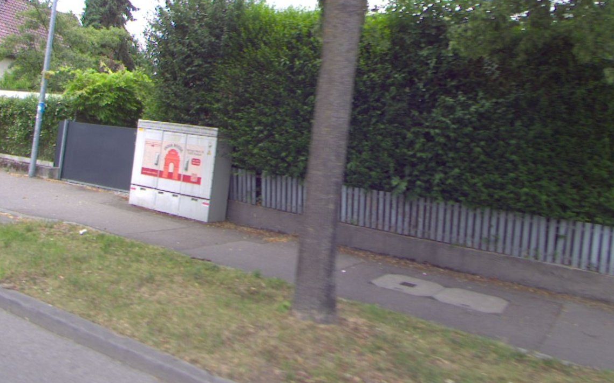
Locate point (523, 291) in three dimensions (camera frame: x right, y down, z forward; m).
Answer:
(2.81, 1.24, 7.02)

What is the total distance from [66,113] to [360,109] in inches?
324

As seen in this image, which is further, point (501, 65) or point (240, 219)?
point (240, 219)

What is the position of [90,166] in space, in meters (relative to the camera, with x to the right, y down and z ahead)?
(-4.91, -0.55, 12.05)

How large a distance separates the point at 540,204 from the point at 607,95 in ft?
5.09

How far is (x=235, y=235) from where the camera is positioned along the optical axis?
8659 mm

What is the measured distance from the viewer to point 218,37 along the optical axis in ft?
31.5

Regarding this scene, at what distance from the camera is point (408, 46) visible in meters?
8.06

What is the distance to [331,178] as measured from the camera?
13.5 ft

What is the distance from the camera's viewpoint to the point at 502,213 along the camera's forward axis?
7.36 metres

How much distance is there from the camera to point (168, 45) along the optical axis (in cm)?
996

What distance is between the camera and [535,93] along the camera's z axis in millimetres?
7066

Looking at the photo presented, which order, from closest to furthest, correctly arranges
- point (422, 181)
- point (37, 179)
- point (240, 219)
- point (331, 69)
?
point (331, 69), point (422, 181), point (240, 219), point (37, 179)

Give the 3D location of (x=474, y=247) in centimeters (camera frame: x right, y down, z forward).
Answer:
(240, 77, 768)

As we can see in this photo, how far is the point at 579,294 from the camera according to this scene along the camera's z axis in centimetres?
693

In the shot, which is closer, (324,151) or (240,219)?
(324,151)

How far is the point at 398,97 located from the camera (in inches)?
316

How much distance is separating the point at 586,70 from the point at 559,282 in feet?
8.80

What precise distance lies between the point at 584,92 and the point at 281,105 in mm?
4473

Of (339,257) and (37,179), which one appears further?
(37,179)

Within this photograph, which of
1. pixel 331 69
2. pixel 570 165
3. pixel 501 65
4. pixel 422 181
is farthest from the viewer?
pixel 422 181

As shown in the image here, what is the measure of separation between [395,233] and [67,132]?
27.5 feet

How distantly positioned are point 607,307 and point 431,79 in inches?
145
